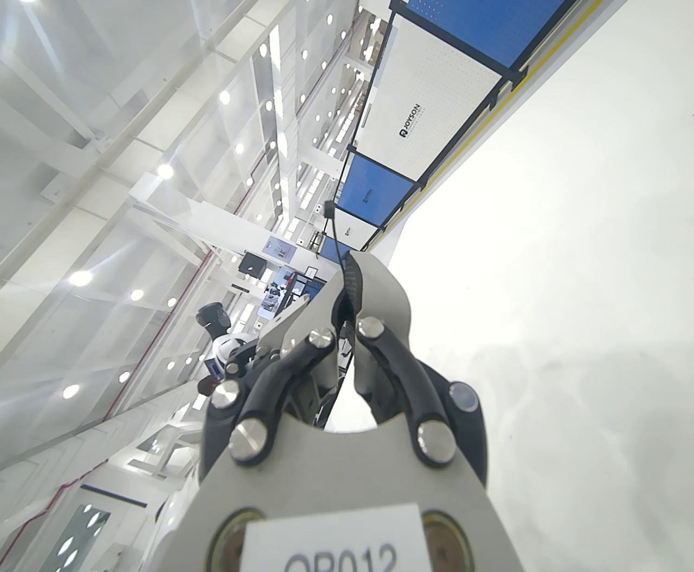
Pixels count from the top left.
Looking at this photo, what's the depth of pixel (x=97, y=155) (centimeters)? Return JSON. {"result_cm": 331}
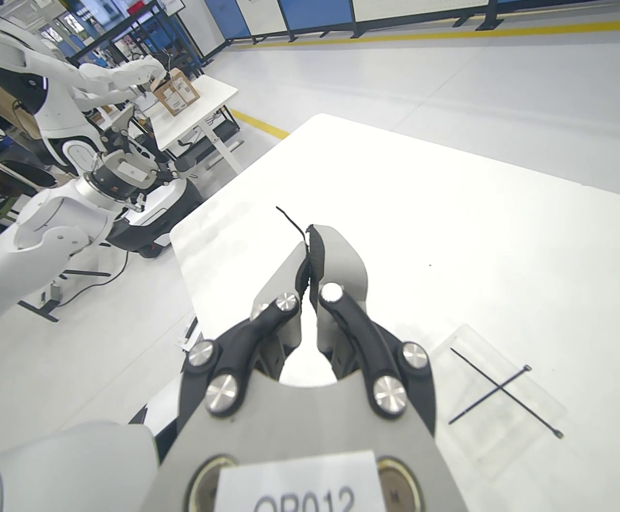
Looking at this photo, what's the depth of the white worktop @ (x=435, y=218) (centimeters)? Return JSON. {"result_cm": 36}
